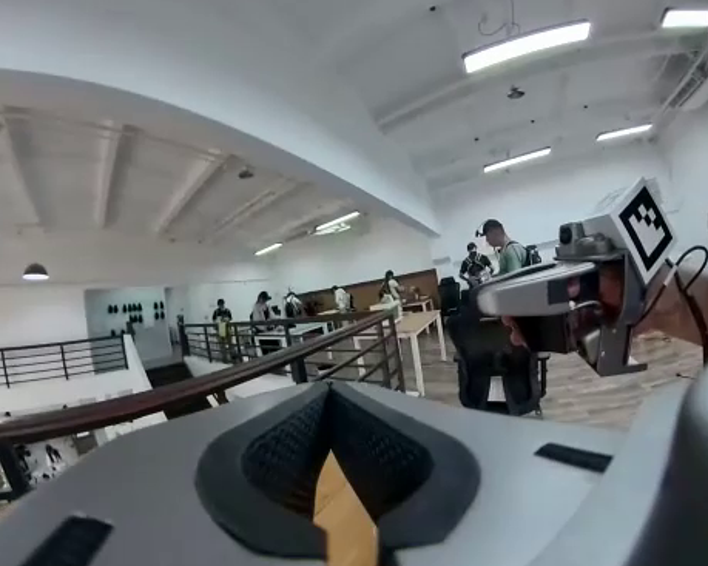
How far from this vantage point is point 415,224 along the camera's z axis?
3.781 meters

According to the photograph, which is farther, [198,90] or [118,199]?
[118,199]

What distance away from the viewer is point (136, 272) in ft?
14.383

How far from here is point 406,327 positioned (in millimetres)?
2647

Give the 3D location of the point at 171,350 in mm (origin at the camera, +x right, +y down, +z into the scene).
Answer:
(-5089, 2014, 5374)

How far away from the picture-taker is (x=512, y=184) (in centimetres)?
432.1

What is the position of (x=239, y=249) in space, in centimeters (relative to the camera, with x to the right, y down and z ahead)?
(-317.9, -93.4, 598.6)

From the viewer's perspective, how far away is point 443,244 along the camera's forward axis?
5.228 meters

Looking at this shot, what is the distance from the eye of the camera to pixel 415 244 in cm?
546.2

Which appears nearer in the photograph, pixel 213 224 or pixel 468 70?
pixel 468 70

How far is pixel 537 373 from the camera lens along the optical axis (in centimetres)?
115.3

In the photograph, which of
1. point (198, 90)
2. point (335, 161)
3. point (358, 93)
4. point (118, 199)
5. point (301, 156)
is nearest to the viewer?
point (198, 90)

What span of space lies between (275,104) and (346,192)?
0.983 metres

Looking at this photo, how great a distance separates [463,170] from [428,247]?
1894 millimetres

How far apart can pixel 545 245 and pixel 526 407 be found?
177.04 inches

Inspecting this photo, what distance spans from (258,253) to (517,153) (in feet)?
22.067

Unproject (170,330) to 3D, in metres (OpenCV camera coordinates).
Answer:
(-4.994, 1.396, 5.255)

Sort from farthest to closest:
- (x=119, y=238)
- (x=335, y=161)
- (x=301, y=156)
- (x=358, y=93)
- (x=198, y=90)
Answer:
1. (x=119, y=238)
2. (x=358, y=93)
3. (x=335, y=161)
4. (x=301, y=156)
5. (x=198, y=90)

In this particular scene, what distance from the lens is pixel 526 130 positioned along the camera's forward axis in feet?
10.601

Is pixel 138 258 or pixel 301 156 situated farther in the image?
pixel 138 258

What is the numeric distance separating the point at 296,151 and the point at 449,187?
4.710 m

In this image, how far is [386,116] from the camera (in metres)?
2.782

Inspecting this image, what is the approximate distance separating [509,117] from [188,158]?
5189mm
